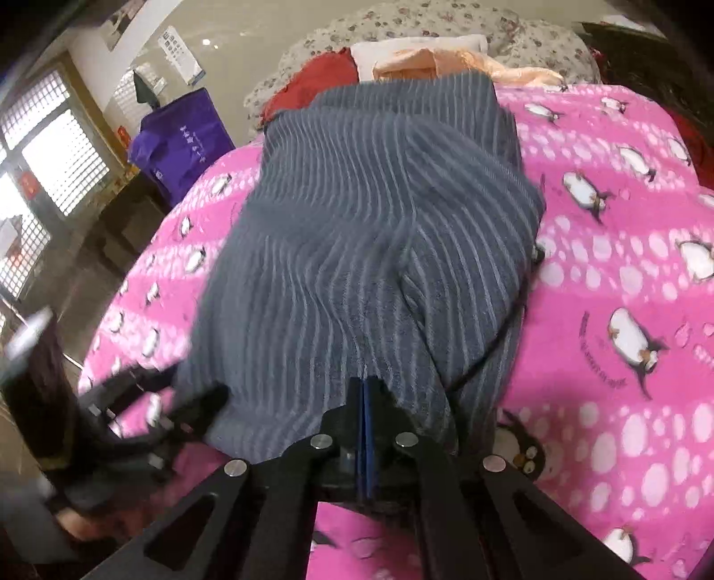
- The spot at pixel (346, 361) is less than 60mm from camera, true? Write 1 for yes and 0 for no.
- 0
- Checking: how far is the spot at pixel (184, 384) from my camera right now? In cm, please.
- Roughly 16cm.
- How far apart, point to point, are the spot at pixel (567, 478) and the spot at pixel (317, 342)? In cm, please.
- They're about 14cm apart.
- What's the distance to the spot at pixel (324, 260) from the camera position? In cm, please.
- Roughly 14cm from the viewpoint.
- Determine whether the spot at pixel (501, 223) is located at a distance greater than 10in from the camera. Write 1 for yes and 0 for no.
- 0
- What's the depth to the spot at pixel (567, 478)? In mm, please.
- About 88mm.
